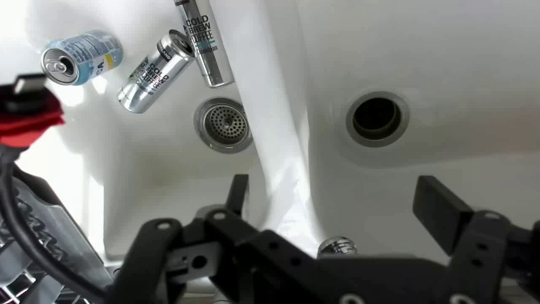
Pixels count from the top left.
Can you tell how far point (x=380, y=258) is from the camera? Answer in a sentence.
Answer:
As far as I can tell, point (x=380, y=258) is 0.095 metres from the camera.
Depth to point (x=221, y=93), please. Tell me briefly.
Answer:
Point (x=221, y=93) is at a depth of 0.440 metres.
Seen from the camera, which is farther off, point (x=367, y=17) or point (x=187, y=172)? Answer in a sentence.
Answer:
Comparing point (x=187, y=172) and point (x=367, y=17), the more distant object is point (x=187, y=172).
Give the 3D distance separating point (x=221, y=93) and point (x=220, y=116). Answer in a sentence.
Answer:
Point (x=220, y=116) lies at a distance from point (x=221, y=93) of about 0.036 metres.
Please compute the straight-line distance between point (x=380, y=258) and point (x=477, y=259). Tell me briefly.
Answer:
distance from point (x=380, y=258) to point (x=477, y=259) is roughly 0.026 metres
